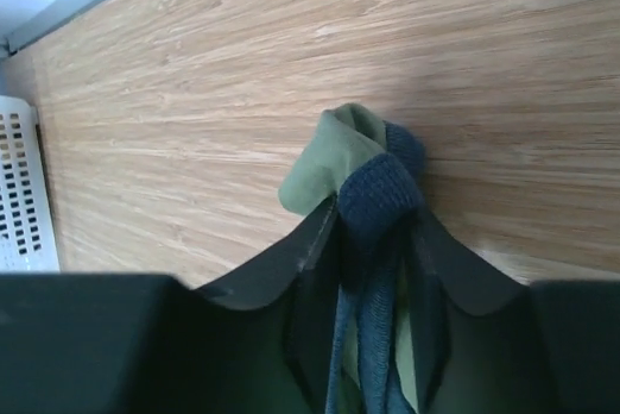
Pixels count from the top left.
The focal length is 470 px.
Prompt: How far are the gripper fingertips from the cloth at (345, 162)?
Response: Around 2.4 centimetres to the cloth at (345, 162).

